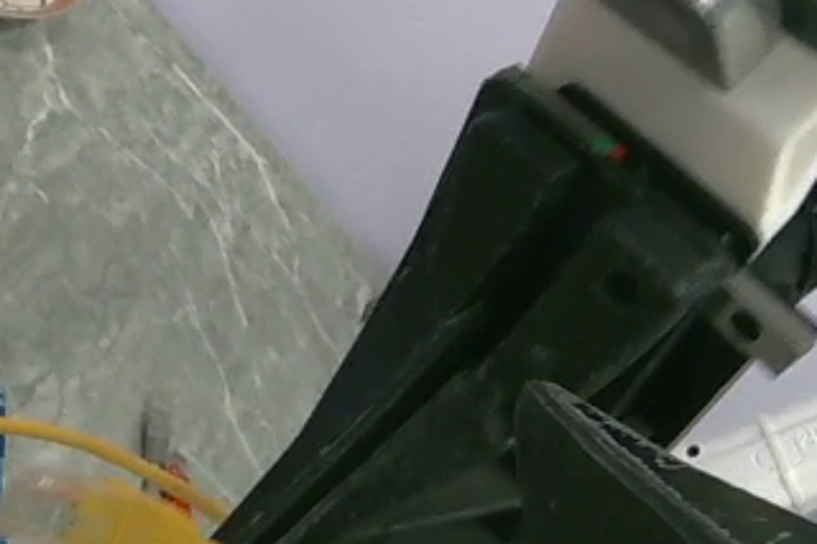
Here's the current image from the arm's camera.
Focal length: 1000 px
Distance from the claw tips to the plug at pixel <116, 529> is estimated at thirty-seven millimetres.
